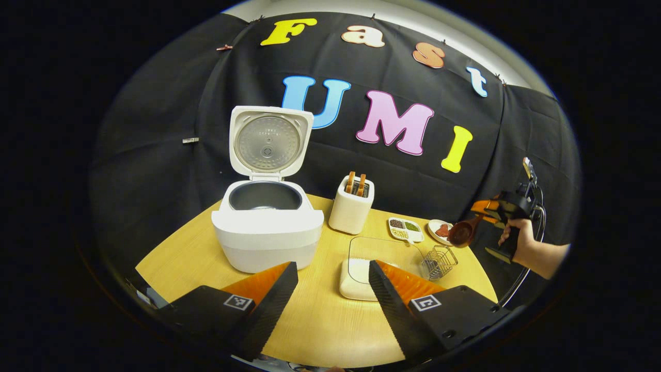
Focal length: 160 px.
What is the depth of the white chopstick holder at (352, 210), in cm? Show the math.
Physical size ≈ 11.9 cm
Opposite edges: (334, 198), (369, 208)
Size in the image = sqrt((369 - 334)^2 + (208 - 198)^2) = 36 px
Distance = focal length * physical size / size in the image = 160 * 11.9 / 36 = 52.9 cm
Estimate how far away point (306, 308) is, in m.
0.264
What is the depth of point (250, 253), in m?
0.263
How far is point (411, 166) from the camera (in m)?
0.757
